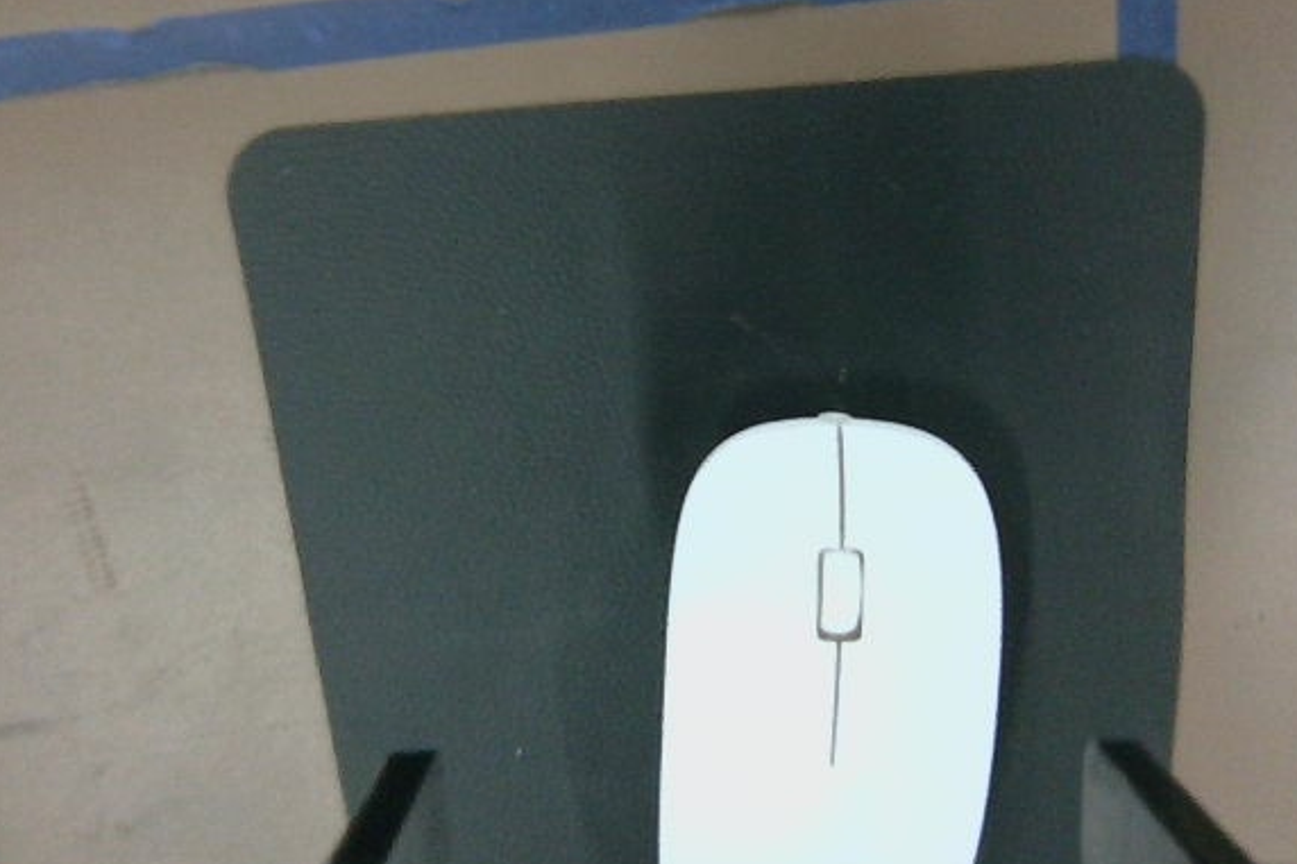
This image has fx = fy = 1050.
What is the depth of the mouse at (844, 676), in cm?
18.0
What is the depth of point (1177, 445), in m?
0.193
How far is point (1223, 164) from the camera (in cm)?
18.0
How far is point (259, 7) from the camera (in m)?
0.169
